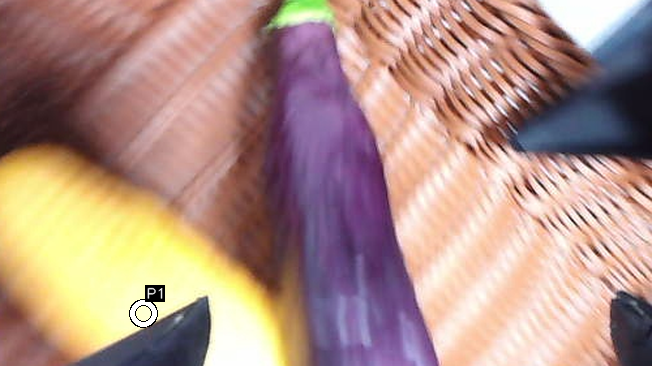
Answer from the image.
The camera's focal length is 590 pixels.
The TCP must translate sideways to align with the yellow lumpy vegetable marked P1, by 8.0 cm to the left.
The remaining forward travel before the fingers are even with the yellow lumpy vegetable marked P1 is 4.0 cm.
